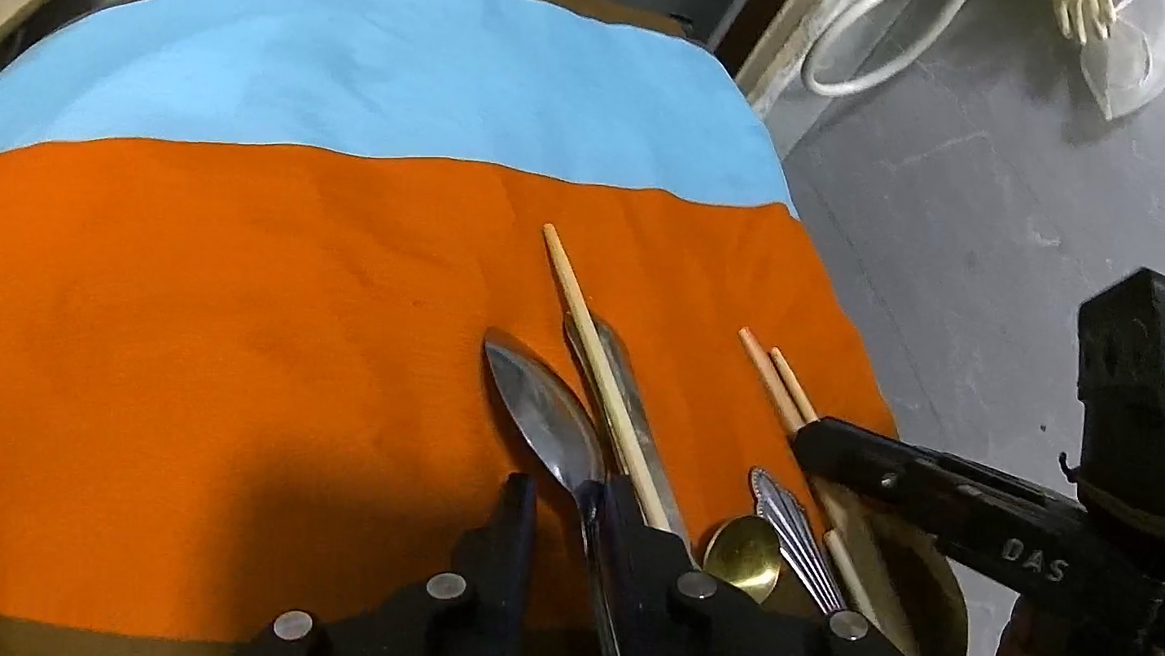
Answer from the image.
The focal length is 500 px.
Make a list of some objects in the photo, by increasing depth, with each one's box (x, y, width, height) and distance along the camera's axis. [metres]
1. gold spoon: [702, 514, 80, 90]; 0.124 m
2. wooden chopstick: [543, 223, 129, 308]; 0.130 m
3. silver table knife: [564, 314, 133, 252]; 0.150 m

